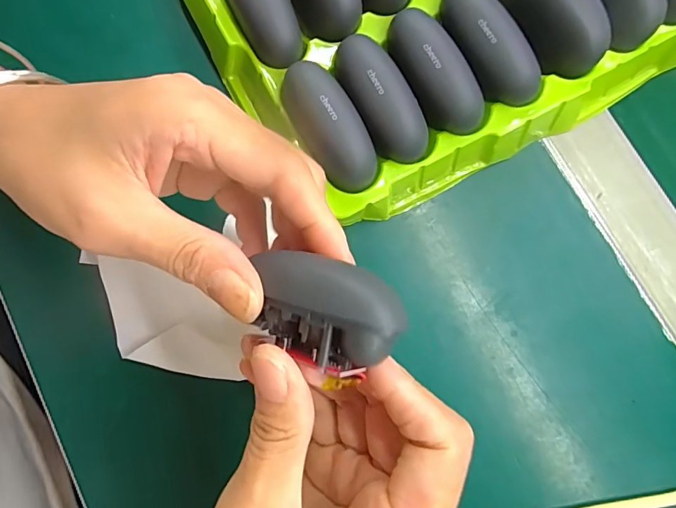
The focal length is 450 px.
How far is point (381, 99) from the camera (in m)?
0.200
